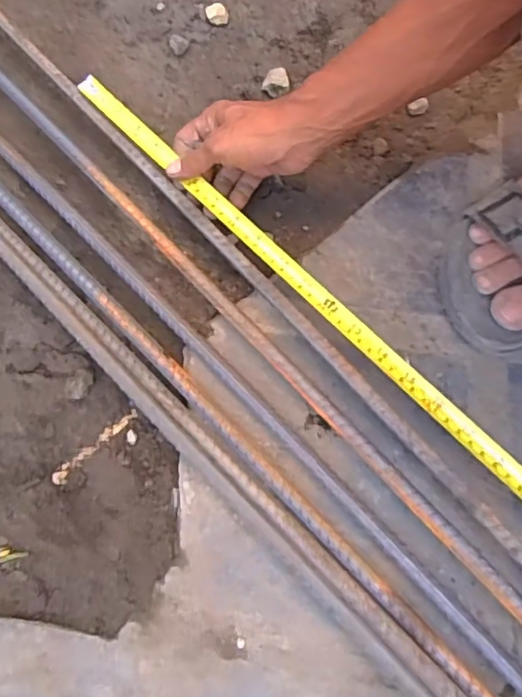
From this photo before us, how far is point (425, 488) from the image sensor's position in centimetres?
47.3

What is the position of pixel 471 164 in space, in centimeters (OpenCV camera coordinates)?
(18.8, -16.7, 50.1)

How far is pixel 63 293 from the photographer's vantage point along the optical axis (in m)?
0.476

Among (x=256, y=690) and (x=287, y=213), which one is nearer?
(x=256, y=690)

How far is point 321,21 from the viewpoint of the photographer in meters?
0.549

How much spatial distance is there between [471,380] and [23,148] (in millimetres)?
455

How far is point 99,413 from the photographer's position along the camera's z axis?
0.504 meters

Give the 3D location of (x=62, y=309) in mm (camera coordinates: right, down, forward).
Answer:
(-163, -35, 469)

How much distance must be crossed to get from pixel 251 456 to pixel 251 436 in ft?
0.050

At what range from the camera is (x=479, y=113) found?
523 mm

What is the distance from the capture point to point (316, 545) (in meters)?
0.455

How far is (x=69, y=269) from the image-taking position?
47.6cm

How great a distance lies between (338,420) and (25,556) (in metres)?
0.255

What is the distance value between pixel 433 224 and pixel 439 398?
0.151 metres

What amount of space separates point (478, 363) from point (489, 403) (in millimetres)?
30

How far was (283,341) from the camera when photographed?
0.485 m

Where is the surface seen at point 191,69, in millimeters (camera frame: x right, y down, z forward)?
(-71, -287, 538)

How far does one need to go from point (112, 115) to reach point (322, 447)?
33.1cm

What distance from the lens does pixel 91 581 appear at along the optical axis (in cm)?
47.1
